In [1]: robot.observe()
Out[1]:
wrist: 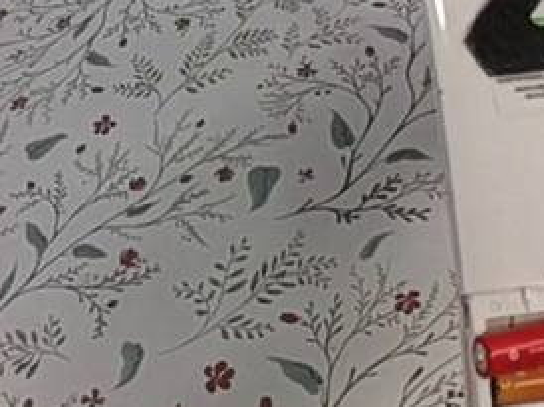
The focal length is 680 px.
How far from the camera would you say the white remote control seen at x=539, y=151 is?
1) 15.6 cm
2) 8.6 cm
1
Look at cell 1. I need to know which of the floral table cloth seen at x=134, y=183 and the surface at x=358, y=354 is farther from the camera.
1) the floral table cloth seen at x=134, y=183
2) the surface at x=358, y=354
1
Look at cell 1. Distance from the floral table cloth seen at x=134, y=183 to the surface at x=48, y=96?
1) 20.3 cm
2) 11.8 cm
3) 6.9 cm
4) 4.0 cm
2
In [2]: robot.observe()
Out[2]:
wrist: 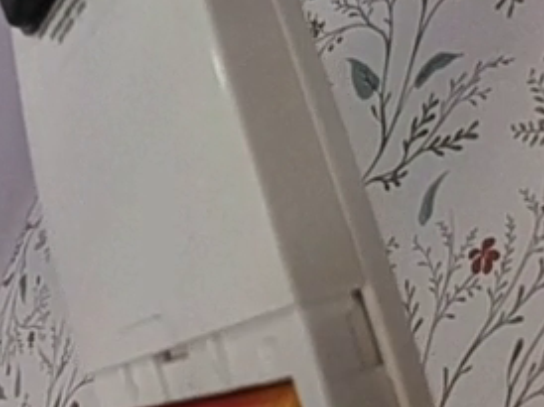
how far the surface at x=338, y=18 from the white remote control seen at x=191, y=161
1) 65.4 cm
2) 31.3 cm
2
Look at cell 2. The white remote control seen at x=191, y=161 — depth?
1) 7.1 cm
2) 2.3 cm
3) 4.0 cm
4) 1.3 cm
1
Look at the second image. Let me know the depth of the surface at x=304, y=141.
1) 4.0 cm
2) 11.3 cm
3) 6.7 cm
3
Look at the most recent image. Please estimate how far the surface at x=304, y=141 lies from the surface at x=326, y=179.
0.4 cm
